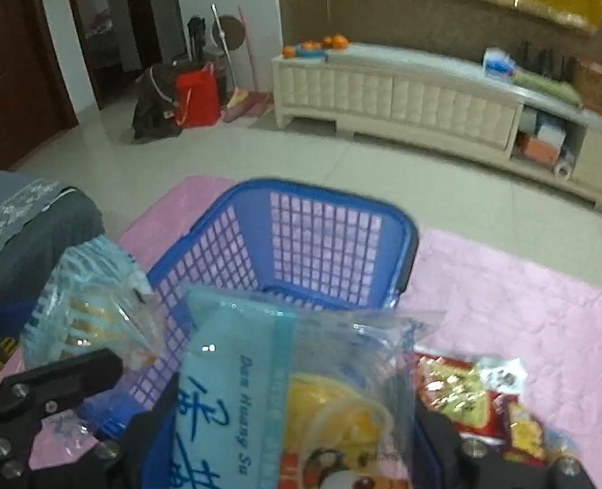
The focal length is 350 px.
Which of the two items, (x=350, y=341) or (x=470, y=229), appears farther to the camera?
(x=470, y=229)

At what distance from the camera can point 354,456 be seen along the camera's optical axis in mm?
79

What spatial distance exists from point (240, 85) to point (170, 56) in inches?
61.66

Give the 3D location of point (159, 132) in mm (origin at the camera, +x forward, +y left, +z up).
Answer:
(1783, 777, 641)

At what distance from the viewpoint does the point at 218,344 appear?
0.09 m

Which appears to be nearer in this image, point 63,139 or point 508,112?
point 508,112

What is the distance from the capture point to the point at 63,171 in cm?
173.2

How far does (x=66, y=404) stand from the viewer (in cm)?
9.3

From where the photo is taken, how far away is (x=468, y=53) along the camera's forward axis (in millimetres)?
1406

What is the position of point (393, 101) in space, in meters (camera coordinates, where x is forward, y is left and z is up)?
(1.423, -0.404, 0.637)

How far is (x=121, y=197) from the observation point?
4.625 feet

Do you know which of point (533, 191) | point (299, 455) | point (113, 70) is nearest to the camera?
point (299, 455)

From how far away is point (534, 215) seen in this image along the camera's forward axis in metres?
1.18

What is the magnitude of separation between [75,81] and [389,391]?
314.9 cm

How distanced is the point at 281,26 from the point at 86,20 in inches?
144.59

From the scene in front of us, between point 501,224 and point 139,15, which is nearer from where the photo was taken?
point 501,224

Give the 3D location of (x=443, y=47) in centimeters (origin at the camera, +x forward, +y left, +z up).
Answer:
(144.7, -70.4, 99.5)

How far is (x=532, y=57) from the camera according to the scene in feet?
4.03

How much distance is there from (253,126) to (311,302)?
5.265ft

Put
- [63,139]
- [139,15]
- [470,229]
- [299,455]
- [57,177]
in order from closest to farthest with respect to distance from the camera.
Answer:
[299,455] < [470,229] < [57,177] < [63,139] < [139,15]

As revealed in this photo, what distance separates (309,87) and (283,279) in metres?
1.39

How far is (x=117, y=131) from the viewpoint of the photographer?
2.04m

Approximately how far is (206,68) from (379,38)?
3.022 ft
